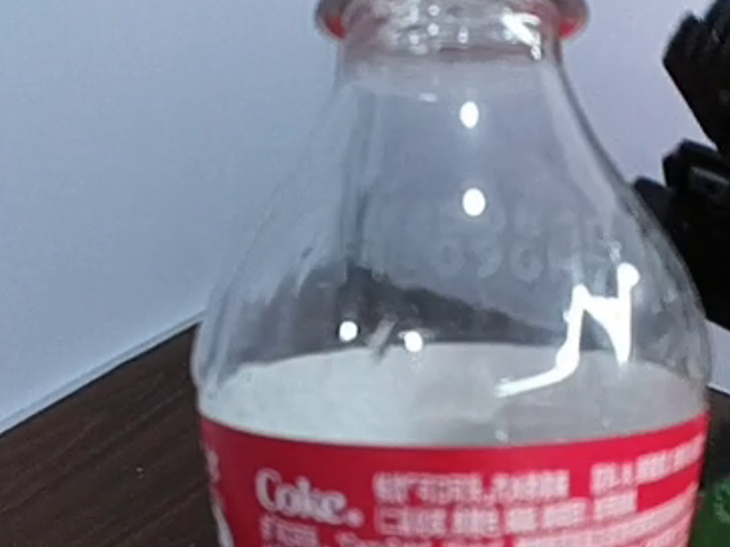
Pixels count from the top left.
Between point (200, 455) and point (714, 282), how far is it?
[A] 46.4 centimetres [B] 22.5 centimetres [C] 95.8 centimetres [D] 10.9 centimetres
A
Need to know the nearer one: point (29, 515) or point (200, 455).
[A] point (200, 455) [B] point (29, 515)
B
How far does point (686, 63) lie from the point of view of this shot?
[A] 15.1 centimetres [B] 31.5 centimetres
A
